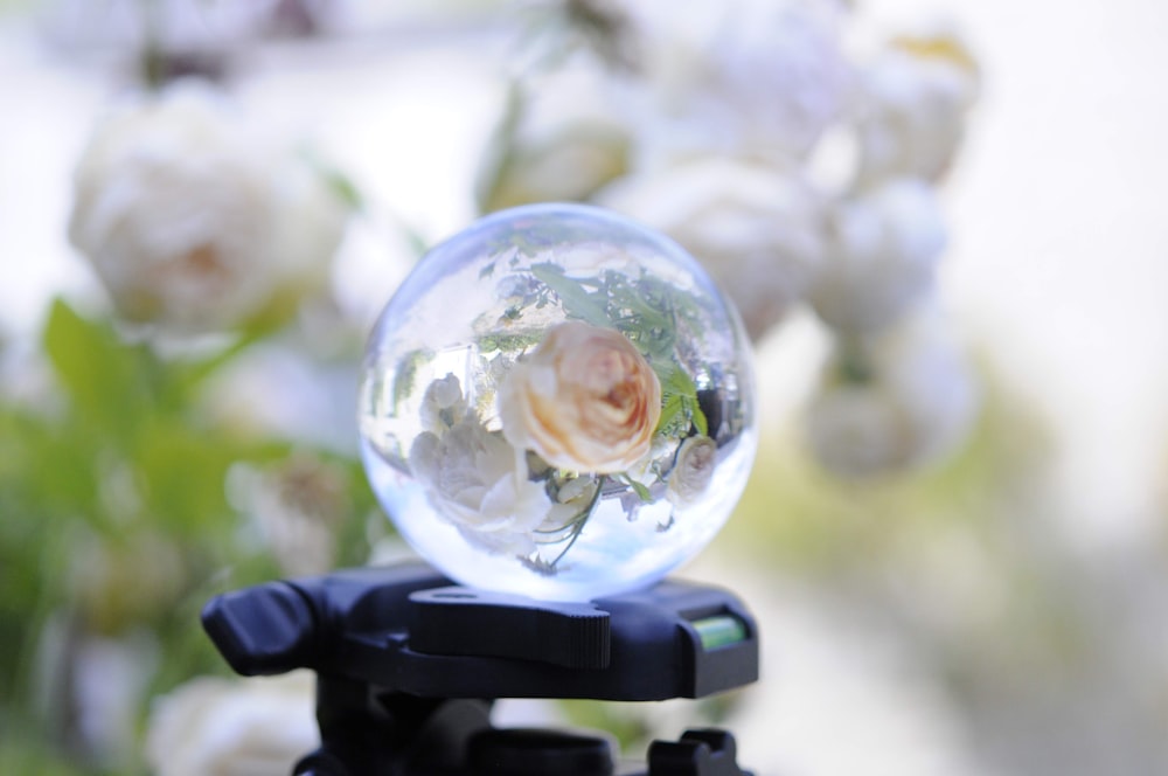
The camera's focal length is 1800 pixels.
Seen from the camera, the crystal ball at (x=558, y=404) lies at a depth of 364 mm.
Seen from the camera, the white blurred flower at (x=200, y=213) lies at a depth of 527 mm.
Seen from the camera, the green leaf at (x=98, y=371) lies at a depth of 609 mm.
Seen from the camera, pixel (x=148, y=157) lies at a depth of 524 mm.
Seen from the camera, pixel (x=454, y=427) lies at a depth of 374 mm.
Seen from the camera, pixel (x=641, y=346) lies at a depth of 375 mm.
